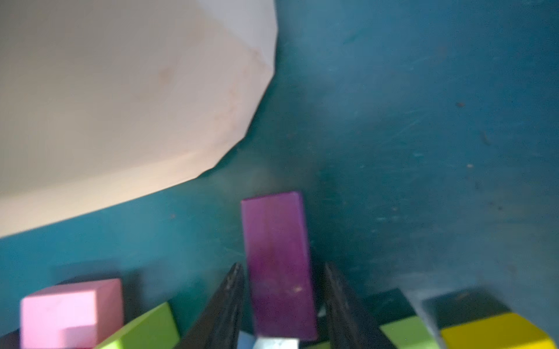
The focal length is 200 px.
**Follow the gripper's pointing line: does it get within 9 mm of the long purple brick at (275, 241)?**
no

